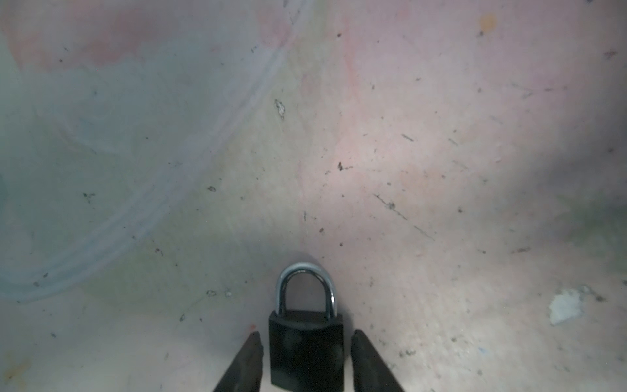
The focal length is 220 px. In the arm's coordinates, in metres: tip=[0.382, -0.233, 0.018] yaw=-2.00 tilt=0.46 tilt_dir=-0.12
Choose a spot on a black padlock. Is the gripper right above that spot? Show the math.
Black padlock: at (307, 349)
Spot straight below the gripper: (303, 342)
Offset right in the image ≈ 0.002 m
Offset up in the image ≈ 0.000 m
Image right, in the arm's axes = (cos(yaw), sin(yaw)) = (cos(-2.00), sin(-2.00)) = (-0.416, -0.909)
Image up, in the arm's axes = (-sin(yaw), cos(yaw)) = (0.909, -0.416)
Move = offset right · image right + offset up · image up = 0.002 · (-0.416, -0.909) + 0.000 · (0.909, -0.416) = (-0.001, -0.002) m
Target = tip + move = (0.382, -0.233) + (-0.001, -0.002) = (0.381, -0.235) m
Length of the move = √((-0.001)² + (-0.002)²) = 0.002 m
Lined up (within 0.02 m)? 0.002 < 0.02, so yes
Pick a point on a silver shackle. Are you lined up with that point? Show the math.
Silver shackle: at (304, 288)
Spot straight below the gripper: (303, 342)
Offset right in the image ≈ -0.001 m
Offset up in the image ≈ 0.018 m
Image right, in the arm's axes = (cos(yaw), sin(yaw)) = (cos(-2.00), sin(-2.00)) = (-0.416, -0.909)
Image up, in the arm's axes = (-sin(yaw), cos(yaw)) = (0.909, -0.416)
Move = offset right · image right + offset up · image up = -0.001 · (-0.416, -0.909) + 0.018 · (0.909, -0.416) = (0.017, -0.007) m
Target = tip + move = (0.382, -0.233) + (0.017, -0.007) = (0.399, -0.240) m
Length of the move = √(0.017² + (-0.007)²) = 0.018 m
Lined up (within 0.02 m)? 0.018 < 0.02, so yes
